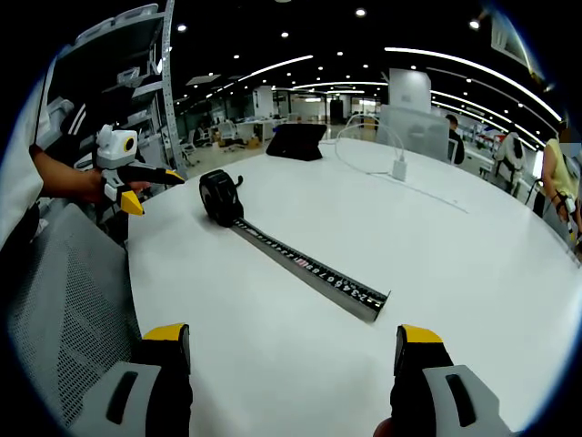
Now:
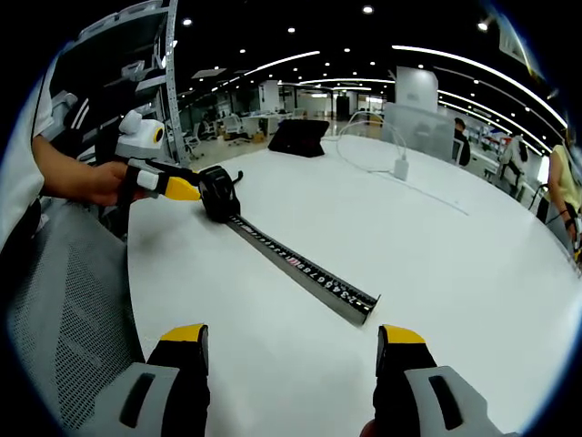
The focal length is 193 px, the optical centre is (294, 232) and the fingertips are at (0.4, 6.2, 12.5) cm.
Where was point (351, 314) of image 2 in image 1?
[362, 311]
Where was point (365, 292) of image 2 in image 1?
[375, 290]
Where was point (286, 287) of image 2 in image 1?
[294, 287]
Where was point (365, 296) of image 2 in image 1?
[375, 294]
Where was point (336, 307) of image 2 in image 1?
[347, 305]
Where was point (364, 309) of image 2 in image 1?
[375, 305]
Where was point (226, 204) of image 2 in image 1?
[229, 208]
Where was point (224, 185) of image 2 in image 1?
[227, 188]
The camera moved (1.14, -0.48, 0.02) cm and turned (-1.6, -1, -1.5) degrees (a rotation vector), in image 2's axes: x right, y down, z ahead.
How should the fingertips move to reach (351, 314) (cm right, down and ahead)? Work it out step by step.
Match in image 1: (362, 311)
Lens distortion: too large to triangulate
Estimated depth ≈ 16.3 cm
Right of the camera ≈ 5.4 cm
Down from the camera ≈ 7.7 cm
From the fingertips = (right, down, depth) − fingertips = (5.4, 7.7, 16.3) − (0.4, 6.2, 12.5) = (5.0, 1.5, 3.8) cm
Would closing now pinch that exact spot? no
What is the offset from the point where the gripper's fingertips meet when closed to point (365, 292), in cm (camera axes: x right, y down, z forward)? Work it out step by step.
Match in image 1: (375, 290)
Lens distortion: too large to triangulate
Estimated depth ≈ 18.8 cm
Right of the camera ≈ 7.5 cm
Down from the camera ≈ 6.4 cm
From the fingertips = (right, down, depth) − fingertips = (7.5, 6.4, 18.8) − (0.4, 6.2, 12.5) = (7.1, 0.2, 6.3) cm
Would closing now pinch that exact spot? no
